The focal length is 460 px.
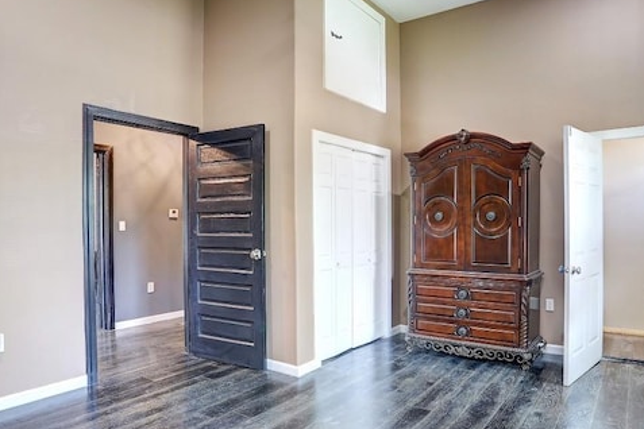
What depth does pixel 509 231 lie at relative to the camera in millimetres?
3816

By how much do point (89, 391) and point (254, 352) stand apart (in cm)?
123

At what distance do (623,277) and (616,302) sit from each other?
0.98 ft

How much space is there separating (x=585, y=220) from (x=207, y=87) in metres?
3.68

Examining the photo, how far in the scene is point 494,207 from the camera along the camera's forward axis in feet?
12.8

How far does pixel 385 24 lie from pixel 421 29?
1.41 feet

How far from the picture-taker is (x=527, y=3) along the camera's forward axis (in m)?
4.30

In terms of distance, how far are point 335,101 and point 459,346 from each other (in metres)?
2.53

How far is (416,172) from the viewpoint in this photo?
14.4 ft

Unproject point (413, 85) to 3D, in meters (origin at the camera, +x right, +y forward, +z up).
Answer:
(1.05, 5.12, 1.47)

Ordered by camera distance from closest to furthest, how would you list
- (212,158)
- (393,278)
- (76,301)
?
(76,301), (212,158), (393,278)

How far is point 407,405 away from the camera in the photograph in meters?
3.18

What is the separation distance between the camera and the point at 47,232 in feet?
11.4

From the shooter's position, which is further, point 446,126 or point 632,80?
point 446,126

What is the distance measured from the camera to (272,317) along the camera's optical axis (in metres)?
3.99

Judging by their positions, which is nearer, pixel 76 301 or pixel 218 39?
pixel 76 301

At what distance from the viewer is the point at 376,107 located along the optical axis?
15.9ft

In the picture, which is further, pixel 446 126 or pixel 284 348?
pixel 446 126

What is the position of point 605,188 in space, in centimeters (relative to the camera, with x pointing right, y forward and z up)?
(317, 484, 29)

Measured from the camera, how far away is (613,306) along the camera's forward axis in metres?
4.85

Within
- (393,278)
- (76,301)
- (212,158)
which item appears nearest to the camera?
(76,301)

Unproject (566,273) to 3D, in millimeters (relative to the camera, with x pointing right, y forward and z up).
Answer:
(1931, 3466, -465)

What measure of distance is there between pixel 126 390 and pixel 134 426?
0.70 meters
